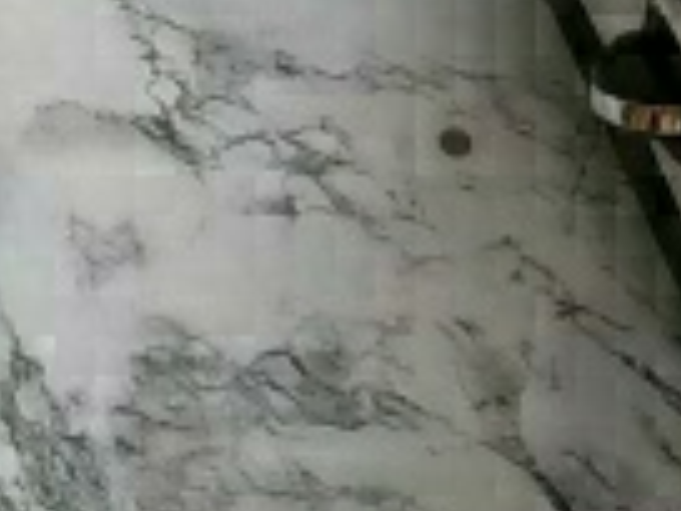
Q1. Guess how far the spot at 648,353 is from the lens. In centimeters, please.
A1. 26.6 centimeters.

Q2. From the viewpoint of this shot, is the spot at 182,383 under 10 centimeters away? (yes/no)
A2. No.

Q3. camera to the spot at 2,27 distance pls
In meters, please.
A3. 0.266 meters.

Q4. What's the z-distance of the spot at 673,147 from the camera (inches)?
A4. 9.1 inches.

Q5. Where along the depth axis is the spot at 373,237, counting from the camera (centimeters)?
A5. 26.4 centimeters.

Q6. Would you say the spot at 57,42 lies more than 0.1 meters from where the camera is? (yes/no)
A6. Yes.

